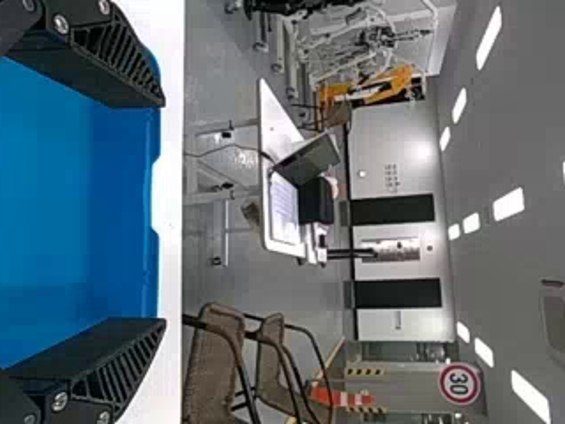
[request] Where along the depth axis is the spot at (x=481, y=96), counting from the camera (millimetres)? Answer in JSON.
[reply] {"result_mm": 5707}
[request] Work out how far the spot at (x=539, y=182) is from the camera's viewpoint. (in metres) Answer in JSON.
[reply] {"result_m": 3.952}
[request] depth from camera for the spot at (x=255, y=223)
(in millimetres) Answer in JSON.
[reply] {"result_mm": 1717}
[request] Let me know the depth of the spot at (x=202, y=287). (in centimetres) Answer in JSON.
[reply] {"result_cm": 236.9}
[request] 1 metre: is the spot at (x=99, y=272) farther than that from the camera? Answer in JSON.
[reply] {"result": false}
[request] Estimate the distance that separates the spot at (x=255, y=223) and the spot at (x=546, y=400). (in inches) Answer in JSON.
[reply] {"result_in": 173.0}
